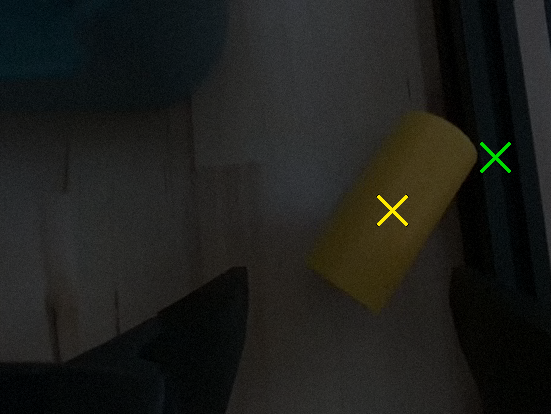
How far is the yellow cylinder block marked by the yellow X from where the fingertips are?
2.5 cm.

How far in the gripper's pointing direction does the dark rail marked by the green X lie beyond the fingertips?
2.9 cm.

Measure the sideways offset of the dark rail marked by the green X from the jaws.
Right 4.9 cm.

